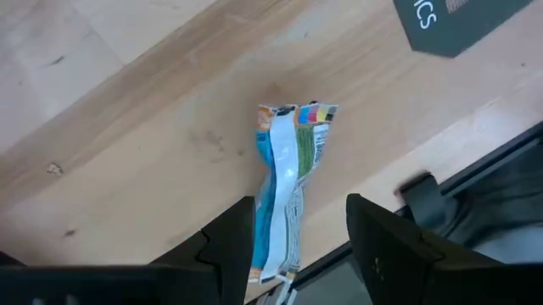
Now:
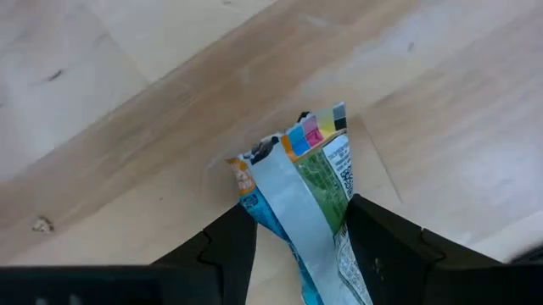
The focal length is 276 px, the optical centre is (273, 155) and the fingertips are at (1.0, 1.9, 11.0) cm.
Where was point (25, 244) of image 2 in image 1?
[41, 183]
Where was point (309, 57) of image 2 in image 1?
[237, 43]
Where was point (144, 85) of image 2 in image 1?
[121, 66]
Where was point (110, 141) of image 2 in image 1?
[101, 105]
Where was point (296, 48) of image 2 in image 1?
[227, 37]
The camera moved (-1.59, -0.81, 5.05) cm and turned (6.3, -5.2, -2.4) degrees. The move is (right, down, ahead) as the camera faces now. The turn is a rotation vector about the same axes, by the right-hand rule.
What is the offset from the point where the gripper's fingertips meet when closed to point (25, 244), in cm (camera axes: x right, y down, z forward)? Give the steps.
Same point in image 1: (41, 183)
Lens distortion: small
Without the rotation = (41, 183) rotated by (-6.3, 5.2, 2.4) degrees = (76, 202)
Disparity in x = 76 - 25 = 51 px
Pixels from centre = 76 - 273 = -197 px
Depth = (focal length * move right - pixels from centre * move ahead) / disparity = (276 * (-1.59) - (-197) * 5.05) / 51 = (-438.84 - (-994.85)) / 51 = 556.01 / 51 = 10.9 cm
Right of the camera: about -10.0 cm
Down from the camera: about 3.6 cm
Offset = (right, down, depth) - fingertips = (-10.0, 3.6, 10.9) - (1.0, 1.9, 11.0) = (-11.0, 1.7, -0.1) cm
Would closing now pinch that exact spot? no
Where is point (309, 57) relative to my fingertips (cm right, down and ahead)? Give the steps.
Same point in image 1: (237, 43)
Lens distortion: small
Without the rotation = (237, 43) rotated by (-6.3, 5.2, 2.4) degrees = (267, 77)
Disparity in x = 267 - 309 = -42 px
Pixels from centre = 267 - 273 = -6 px
Depth = (focal length * move right - pixels from centre * move ahead) / disparity = (276 * (-1.59) - (-6) * 5.05) / (-42) = (-438.84 - (-30.3)) / (-42) = -408.54 / (-42) = 9.7 cm
Right of the camera = (x - centre x) * depth / focal length = (309 - 273) * 9.7 / 276 = 1.3 cm
Down from the camera = (y - centre y) * depth / focal length = (57 - 155) * 9.7 / 276 = -3.4 cm
Offset = (right, down, depth) - fingertips = (1.3, -3.4, 9.7) - (1.0, 1.9, 11.0) = (0.3, -5.3, -1.3) cm
Would closing now pinch that exact spot? no
